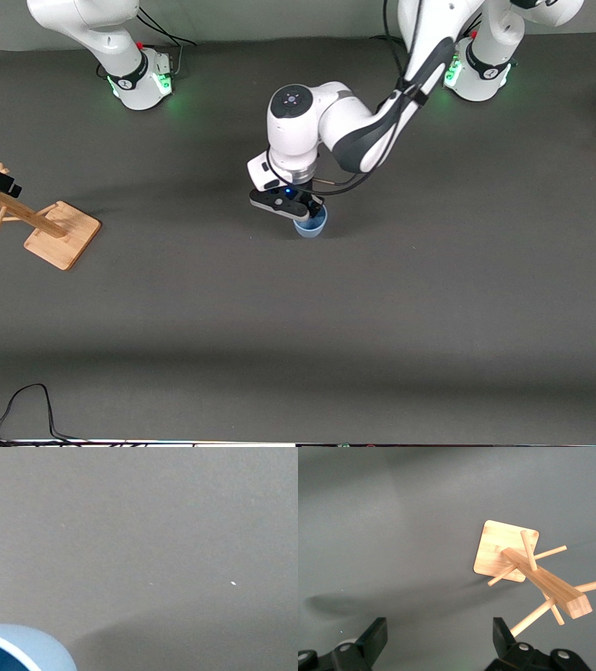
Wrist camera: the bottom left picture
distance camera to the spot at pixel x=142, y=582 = 11.9 inches
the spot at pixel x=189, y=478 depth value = 12.4 inches
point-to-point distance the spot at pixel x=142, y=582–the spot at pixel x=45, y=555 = 3.2 inches
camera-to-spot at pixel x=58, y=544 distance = 11.7 inches
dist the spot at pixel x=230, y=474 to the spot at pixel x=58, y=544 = 5.9 inches
